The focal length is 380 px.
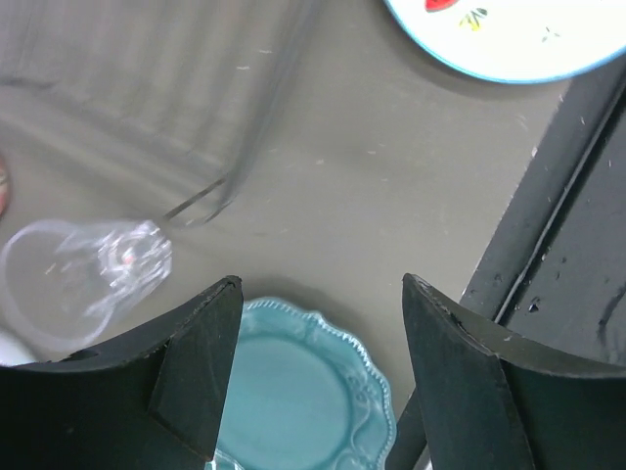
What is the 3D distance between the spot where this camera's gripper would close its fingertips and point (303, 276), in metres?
0.165

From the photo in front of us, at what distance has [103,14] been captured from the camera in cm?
29.9

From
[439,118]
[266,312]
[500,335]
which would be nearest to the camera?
[500,335]

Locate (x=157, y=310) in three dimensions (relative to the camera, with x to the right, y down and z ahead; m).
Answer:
(-0.142, 0.066, 0.337)

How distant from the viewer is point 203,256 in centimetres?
32.2

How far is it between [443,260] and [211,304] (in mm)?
223

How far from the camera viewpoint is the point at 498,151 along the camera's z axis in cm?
27.7

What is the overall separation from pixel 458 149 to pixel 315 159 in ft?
0.349

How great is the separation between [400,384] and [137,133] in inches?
11.81

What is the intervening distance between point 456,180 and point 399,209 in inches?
1.83

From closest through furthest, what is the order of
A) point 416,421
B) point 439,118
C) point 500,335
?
point 500,335 → point 439,118 → point 416,421

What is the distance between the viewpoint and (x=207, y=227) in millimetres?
317

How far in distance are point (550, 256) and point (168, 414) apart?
0.945 ft

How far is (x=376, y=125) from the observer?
0.285 m

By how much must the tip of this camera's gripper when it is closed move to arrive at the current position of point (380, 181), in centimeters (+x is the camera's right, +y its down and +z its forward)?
(4.7, -6.0, 14.3)

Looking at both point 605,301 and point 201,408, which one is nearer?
point 201,408

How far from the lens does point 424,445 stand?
331 millimetres

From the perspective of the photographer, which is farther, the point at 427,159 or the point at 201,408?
the point at 427,159

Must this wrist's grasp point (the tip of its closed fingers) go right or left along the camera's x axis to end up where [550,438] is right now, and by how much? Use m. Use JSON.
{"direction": "right", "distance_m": 0.034}

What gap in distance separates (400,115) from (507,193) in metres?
0.098

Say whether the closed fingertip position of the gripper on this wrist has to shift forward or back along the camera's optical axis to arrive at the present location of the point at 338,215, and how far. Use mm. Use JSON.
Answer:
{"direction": "forward", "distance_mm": 151}

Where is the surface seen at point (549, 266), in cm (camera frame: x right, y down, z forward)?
(17.3, 2.3, 28.4)

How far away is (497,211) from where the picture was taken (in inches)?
11.17

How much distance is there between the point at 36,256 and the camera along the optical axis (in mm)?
266

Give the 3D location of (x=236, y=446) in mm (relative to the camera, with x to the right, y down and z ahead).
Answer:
(-73, 187, 338)

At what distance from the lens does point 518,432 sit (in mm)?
62

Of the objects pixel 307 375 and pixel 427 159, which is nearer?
pixel 427 159
